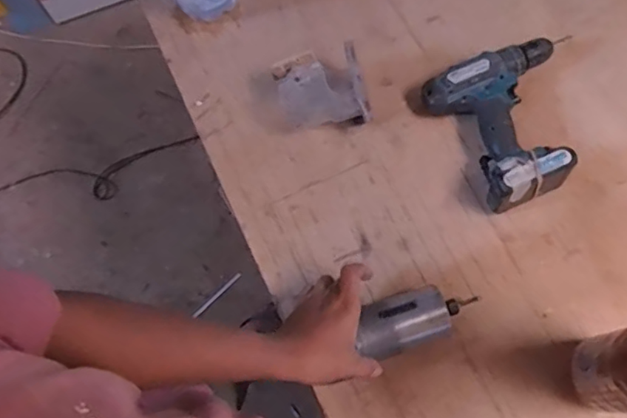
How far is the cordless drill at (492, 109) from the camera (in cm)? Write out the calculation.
Edge pixels: (480, 53), (542, 195)
Real size ≈ 20.8 cm
Size in pixels = √((542 - 480)² + (195 - 53)²) = 155 px
Focal length ≈ 550 px
Distance = focal length × real size / size in pixels = 550 × 20.8 / 155 = 73.8 cm
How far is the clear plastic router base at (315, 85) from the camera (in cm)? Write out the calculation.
Edge pixels: (278, 102), (362, 80)
Real size ≈ 11.8 cm
Size in pixels = √((362 - 278)² + (102 - 80)²) = 87 px
Distance = focal length × real size / size in pixels = 550 × 11.8 / 87 = 74.6 cm
